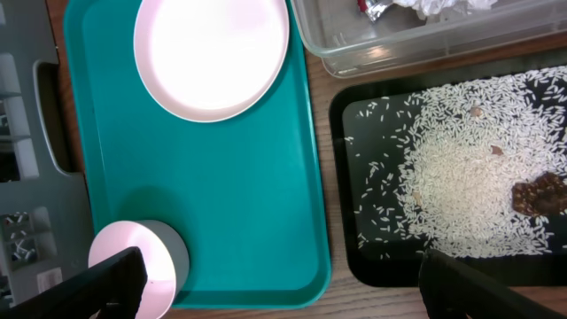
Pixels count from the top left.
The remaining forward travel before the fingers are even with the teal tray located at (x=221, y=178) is 227 mm.
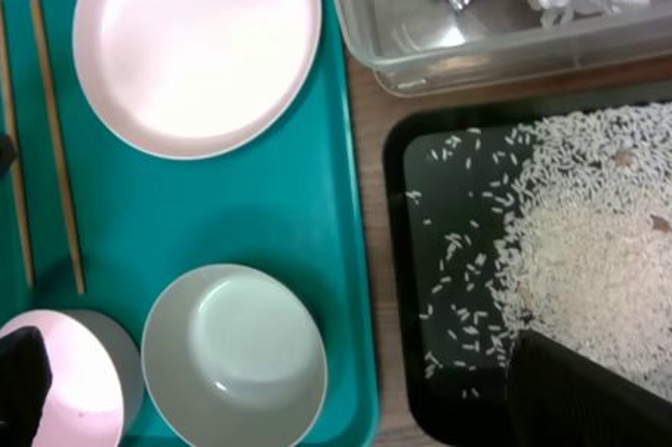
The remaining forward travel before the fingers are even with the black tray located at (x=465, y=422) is 135 mm.
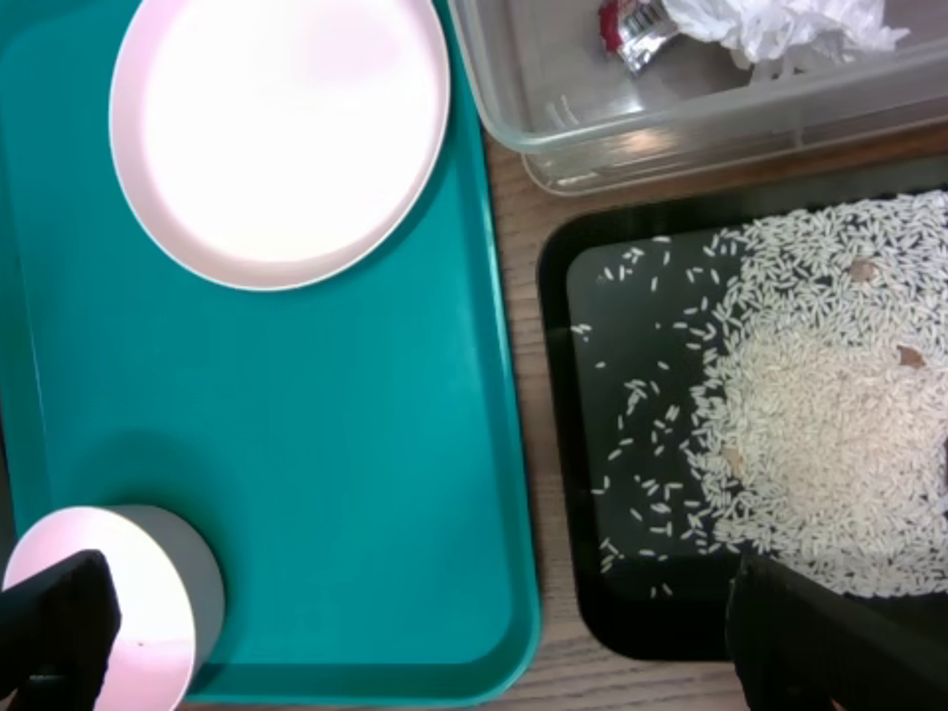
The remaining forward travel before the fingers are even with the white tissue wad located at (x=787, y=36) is 176 mm.
